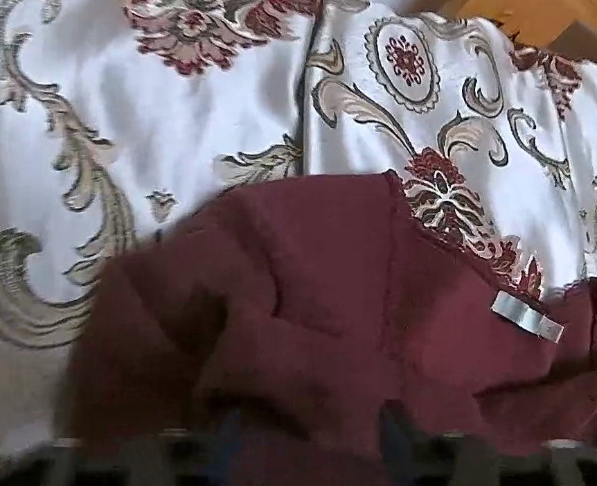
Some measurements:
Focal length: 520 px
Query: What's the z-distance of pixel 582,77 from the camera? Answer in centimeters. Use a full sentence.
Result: In this image, the depth of pixel 582,77 is roughly 42 cm.
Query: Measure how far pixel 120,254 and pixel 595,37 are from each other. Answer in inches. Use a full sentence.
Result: distance from pixel 120,254 to pixel 595,37 is roughly 20 in
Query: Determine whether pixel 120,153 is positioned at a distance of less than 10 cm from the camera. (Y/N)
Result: N
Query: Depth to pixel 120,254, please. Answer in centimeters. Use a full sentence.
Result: Along the camera's viewing axis, pixel 120,254 is 22 cm out.
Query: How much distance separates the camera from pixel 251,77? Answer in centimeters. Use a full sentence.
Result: The depth of pixel 251,77 is 29 cm.
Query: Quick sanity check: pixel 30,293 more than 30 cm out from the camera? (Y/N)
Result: N
